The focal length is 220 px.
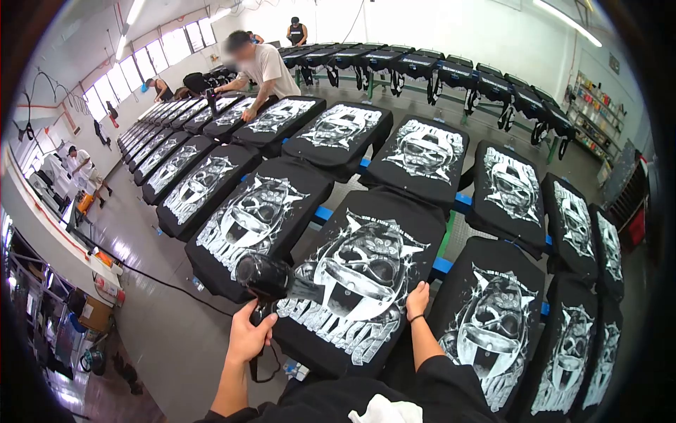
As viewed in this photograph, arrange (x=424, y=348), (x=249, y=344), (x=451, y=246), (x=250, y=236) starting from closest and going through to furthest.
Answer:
(x=249, y=344) < (x=424, y=348) < (x=250, y=236) < (x=451, y=246)

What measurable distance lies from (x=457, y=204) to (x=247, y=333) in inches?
35.01

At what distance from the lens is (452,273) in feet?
2.04

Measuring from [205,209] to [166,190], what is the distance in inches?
19.92

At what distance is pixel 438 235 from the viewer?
0.71 m

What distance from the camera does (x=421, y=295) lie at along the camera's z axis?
55.5 cm

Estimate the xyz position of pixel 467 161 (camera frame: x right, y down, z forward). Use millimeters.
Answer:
(1770, -658, 2377)

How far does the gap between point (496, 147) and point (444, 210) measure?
0.62 meters

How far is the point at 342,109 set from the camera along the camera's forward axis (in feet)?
4.36

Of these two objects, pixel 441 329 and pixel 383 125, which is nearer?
pixel 441 329

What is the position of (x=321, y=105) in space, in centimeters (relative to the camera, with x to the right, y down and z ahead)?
(-7.6, -76.4, 142.9)

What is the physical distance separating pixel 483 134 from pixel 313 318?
10.715 feet

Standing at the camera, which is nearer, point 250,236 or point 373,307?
point 373,307

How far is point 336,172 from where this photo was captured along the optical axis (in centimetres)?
99.7

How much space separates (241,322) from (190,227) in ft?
2.49

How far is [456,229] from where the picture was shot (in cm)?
163.8

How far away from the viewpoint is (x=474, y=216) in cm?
74.8

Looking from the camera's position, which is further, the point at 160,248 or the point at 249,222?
the point at 160,248

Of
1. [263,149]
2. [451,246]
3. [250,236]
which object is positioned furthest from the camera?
[451,246]

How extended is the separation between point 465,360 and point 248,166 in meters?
1.26

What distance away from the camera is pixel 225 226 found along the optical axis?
33.55 inches

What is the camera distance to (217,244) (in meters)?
0.80

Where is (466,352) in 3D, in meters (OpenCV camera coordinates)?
(0.398, 0.415, 0.444)
